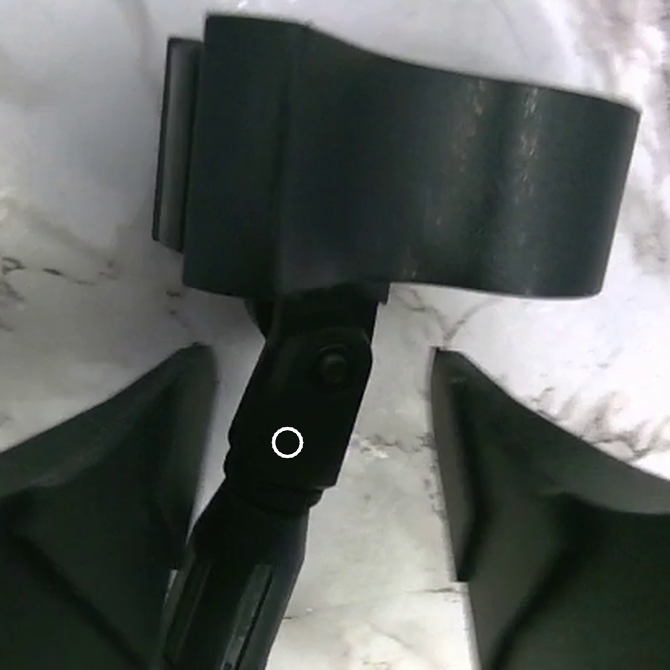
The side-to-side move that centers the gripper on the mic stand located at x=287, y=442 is 0.2 inches left.
